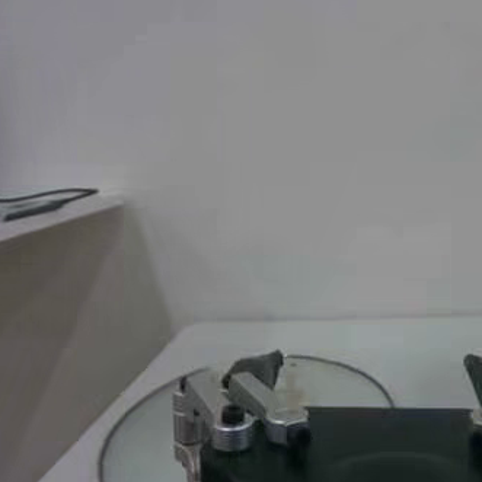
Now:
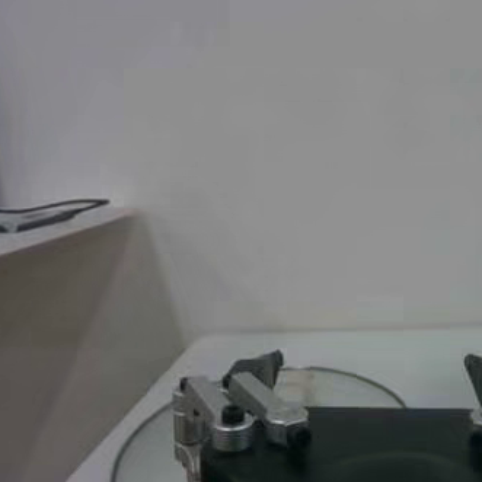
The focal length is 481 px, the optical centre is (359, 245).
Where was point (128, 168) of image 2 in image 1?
[117, 157]
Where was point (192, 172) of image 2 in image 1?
[181, 162]
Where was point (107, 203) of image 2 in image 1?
[96, 192]
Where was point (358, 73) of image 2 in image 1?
[346, 65]
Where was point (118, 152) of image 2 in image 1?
[107, 141]
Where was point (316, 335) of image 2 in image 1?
[303, 324]
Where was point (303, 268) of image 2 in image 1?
[291, 258]
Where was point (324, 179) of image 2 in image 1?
[311, 171]
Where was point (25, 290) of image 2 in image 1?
[15, 278]
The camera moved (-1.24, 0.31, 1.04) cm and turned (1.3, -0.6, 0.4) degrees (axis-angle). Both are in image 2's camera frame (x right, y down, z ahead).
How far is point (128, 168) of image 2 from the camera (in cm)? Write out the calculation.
Match in image 1: (117, 157)
Lens distortion: small
Without the rotation = (117, 157) rotated by (-1.3, 0.6, -0.4) degrees = (124, 170)
Disparity in x = 124 - 128 = -4 px, too small to triangulate
Depth ≈ 70.0 cm
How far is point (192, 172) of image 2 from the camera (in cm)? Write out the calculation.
Match in image 1: (181, 162)
Lens distortion: small
Without the rotation = (181, 162) rotated by (-1.3, 0.6, -0.4) degrees = (187, 175)
Disparity in x = 187 - 192 = -5 px, too small to triangulate
Depth ≈ 69.7 cm
